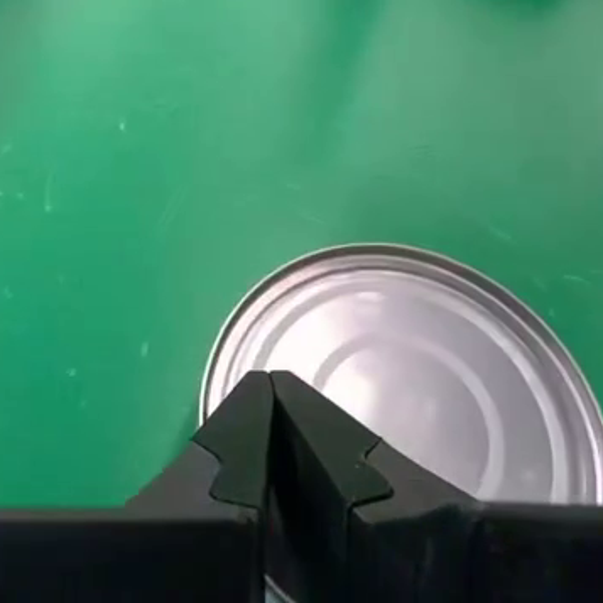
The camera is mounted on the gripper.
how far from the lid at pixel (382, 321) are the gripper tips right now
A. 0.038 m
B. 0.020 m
A. 0.038 m
